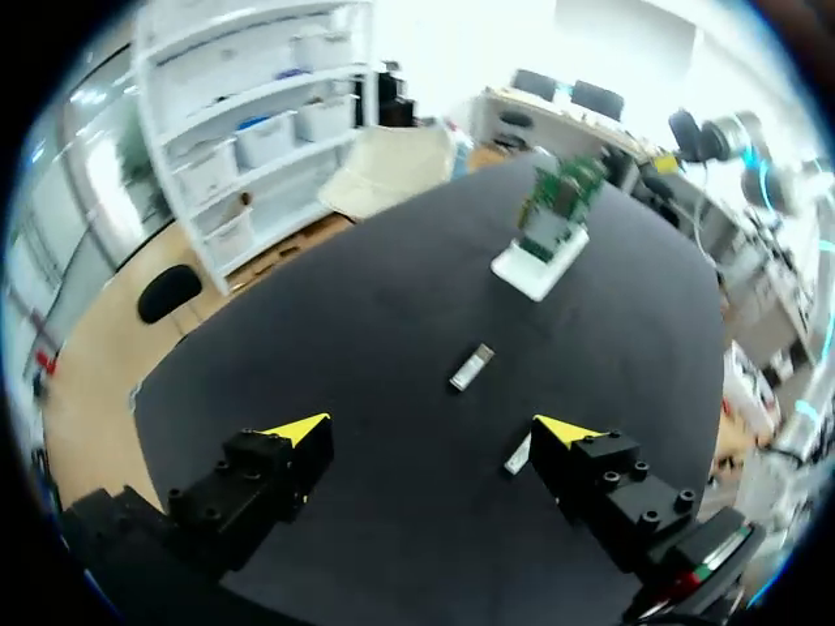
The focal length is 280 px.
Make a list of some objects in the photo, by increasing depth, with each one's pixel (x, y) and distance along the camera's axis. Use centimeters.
- white storage bin: [260, 142], 89.5 cm
- white storage bin: [332, 118], 107.8 cm
- white storage bin: [234, 238], 111.3 cm
- beige chair: [385, 167], 121.6 cm
- black stool: [518, 124], 188.1 cm
- white desk: [568, 129], 219.0 cm

